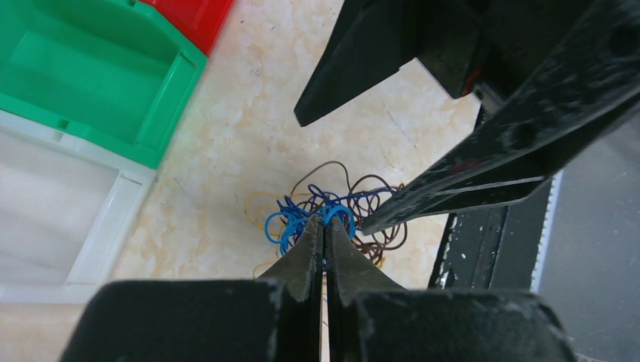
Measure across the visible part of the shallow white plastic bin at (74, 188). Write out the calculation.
Real size ≈ 13.0 cm
Opposite edges: (77, 137), (77, 302)
Apparent size = 302 − 137 = 165 px
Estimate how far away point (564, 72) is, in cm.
8.6
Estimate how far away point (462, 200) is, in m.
0.152
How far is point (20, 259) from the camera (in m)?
0.280
